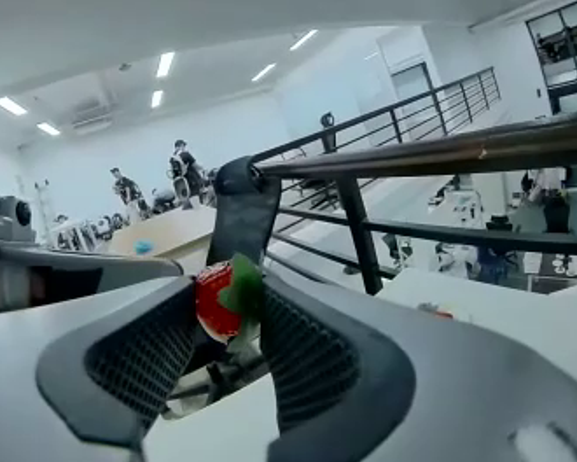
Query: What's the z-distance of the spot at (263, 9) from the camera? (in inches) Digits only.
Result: 76.5
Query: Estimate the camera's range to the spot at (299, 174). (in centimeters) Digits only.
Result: 101.0
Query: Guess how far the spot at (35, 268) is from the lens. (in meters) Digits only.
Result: 0.102
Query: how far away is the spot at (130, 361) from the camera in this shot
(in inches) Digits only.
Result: 2.7
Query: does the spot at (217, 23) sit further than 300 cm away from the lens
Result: No
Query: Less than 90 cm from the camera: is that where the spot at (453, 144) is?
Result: Yes
